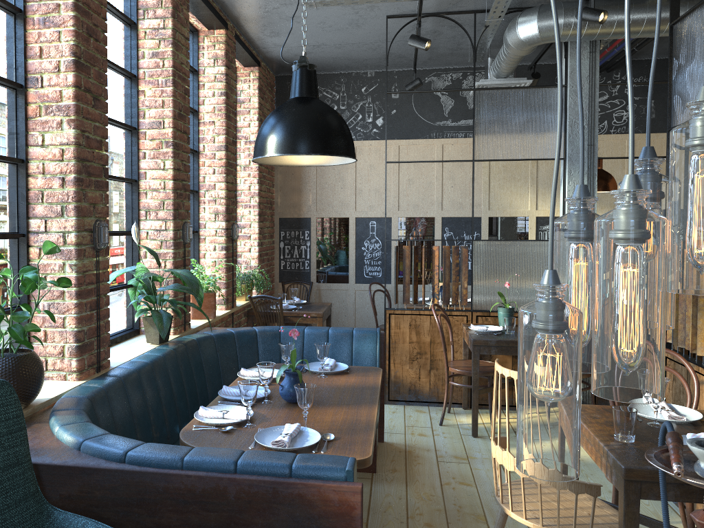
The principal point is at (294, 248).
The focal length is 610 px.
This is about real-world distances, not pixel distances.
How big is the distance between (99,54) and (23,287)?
127 cm

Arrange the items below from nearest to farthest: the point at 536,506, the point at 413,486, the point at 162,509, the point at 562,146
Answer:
the point at 162,509, the point at 536,506, the point at 413,486, the point at 562,146

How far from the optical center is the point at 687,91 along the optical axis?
10.7ft

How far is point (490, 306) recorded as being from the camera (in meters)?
5.09

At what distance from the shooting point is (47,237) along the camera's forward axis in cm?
280

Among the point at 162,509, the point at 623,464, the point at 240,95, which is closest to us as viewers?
the point at 162,509

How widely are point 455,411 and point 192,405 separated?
2.45 m

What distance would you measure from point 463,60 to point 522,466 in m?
6.33

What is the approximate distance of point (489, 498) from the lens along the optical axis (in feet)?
11.2

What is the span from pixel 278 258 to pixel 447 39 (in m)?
3.01

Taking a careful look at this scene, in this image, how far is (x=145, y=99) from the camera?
157 inches

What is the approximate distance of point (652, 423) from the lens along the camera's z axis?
246 cm

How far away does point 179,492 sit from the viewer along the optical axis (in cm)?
183

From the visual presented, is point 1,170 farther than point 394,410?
No

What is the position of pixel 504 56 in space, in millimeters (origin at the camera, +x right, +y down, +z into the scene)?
(1772, -1617, 5113)

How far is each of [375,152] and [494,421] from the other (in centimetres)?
484

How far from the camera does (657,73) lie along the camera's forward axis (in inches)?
252

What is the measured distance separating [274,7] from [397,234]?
300 cm

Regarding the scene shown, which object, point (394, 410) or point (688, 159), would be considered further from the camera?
point (394, 410)

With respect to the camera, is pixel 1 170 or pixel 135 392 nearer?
pixel 1 170

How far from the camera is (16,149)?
9.17 feet

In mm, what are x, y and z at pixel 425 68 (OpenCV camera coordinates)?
(1469, -2018, 6794)

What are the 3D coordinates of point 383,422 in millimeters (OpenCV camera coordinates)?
(638, 1236, 4301)
